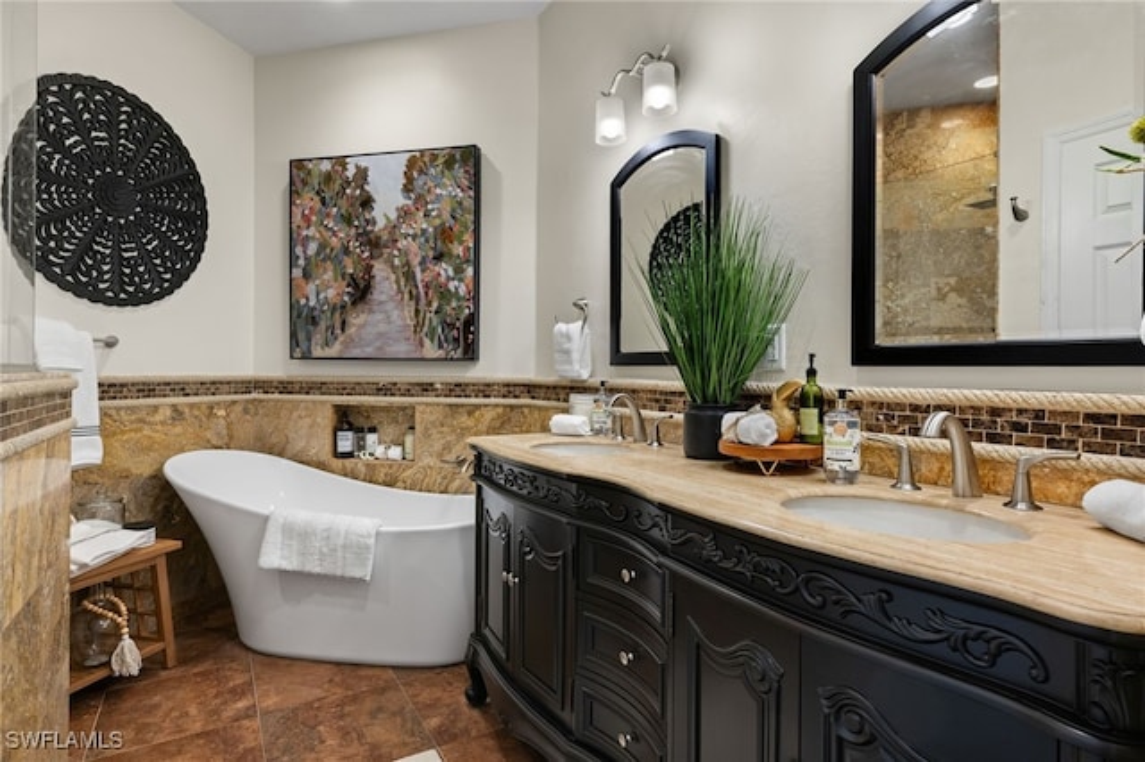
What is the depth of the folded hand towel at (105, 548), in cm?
211.7
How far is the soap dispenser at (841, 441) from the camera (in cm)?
133.1
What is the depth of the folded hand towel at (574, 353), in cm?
240.6
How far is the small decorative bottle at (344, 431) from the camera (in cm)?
298.2
